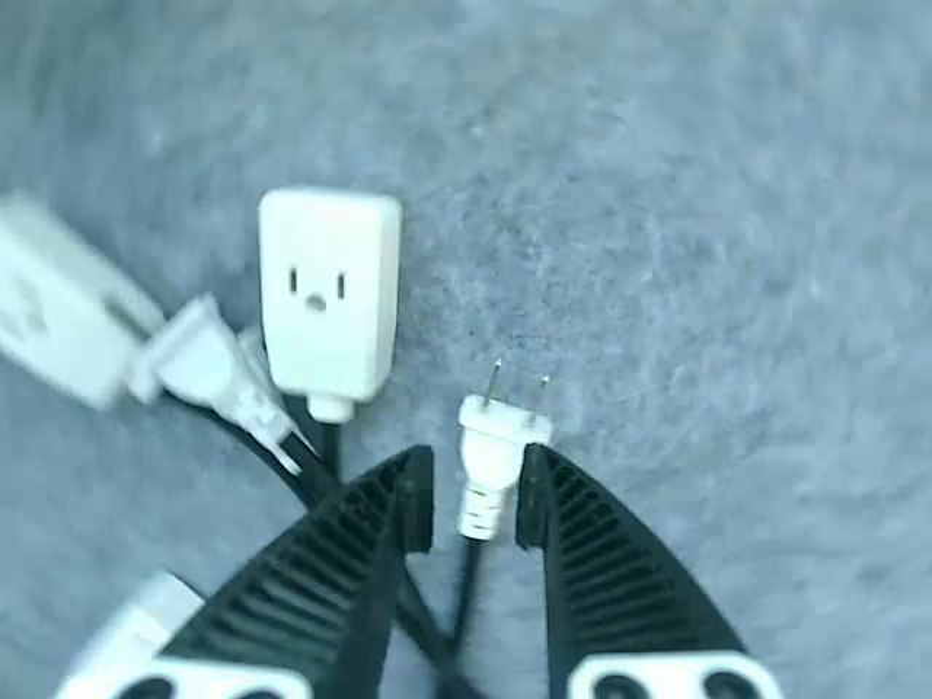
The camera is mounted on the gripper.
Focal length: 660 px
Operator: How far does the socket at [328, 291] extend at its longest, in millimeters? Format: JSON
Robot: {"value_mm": 58}
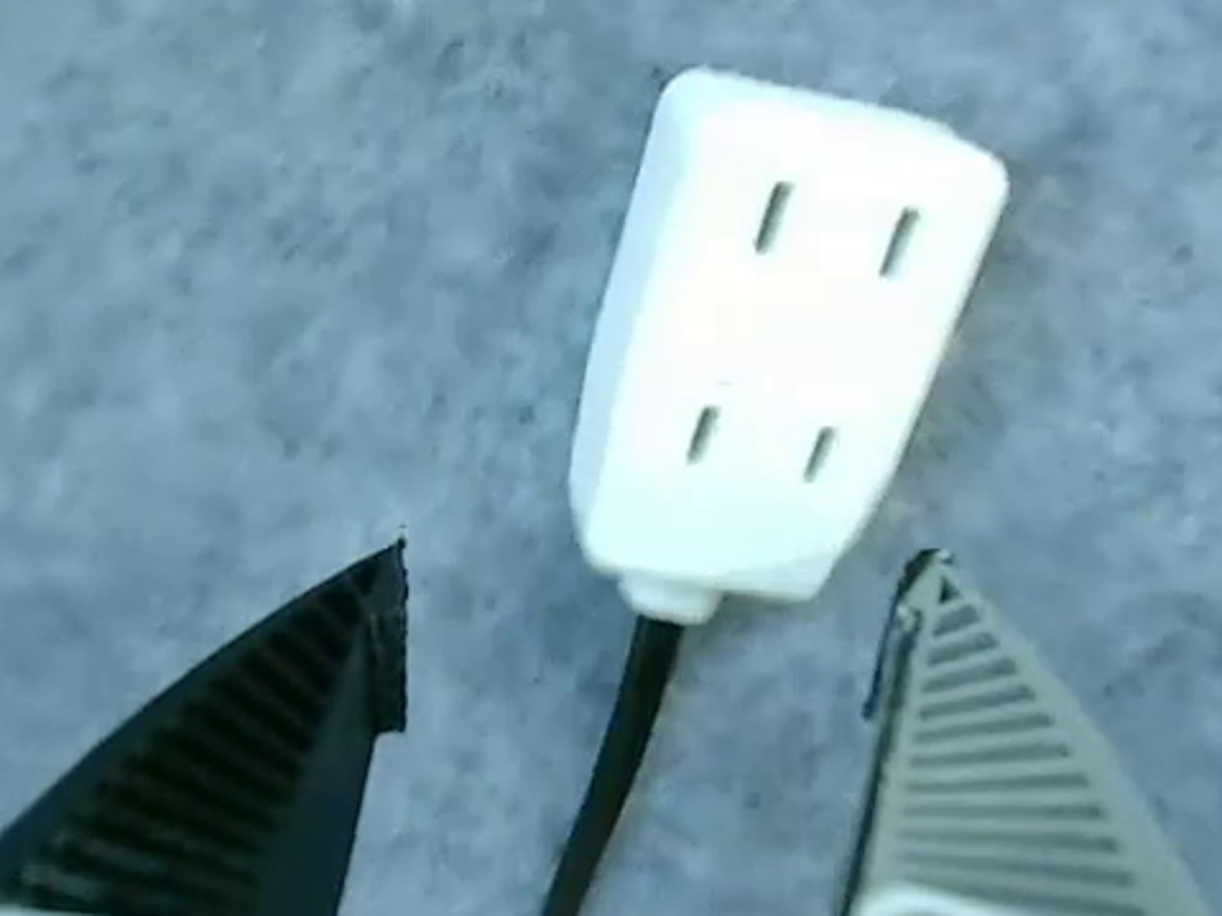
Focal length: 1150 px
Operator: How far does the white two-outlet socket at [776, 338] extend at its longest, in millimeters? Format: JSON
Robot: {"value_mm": 59}
